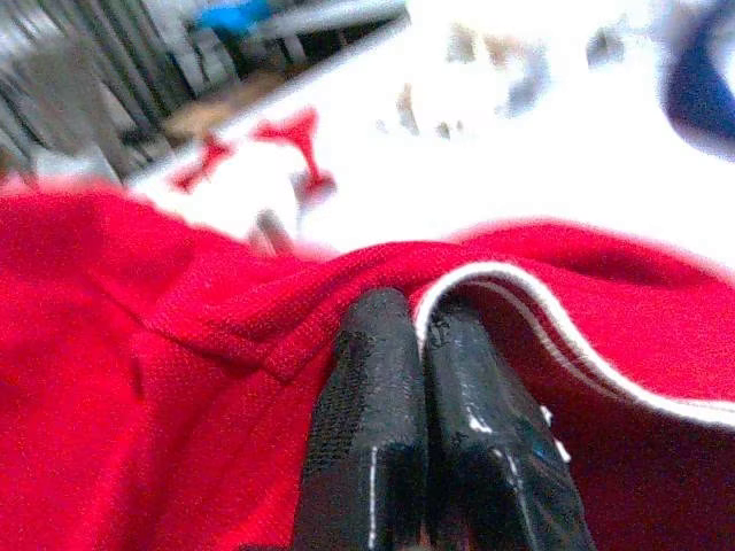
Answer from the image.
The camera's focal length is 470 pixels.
Query: Compute the depth of pixel (292, 245) in camera coordinates.
Result: 34.2 centimeters
Query: From pixel (204, 441), how far is pixel (524, 121)?
Result: 38.6 centimeters
Query: Let me know the depth of pixel (204, 441).
Result: 10.5 centimeters
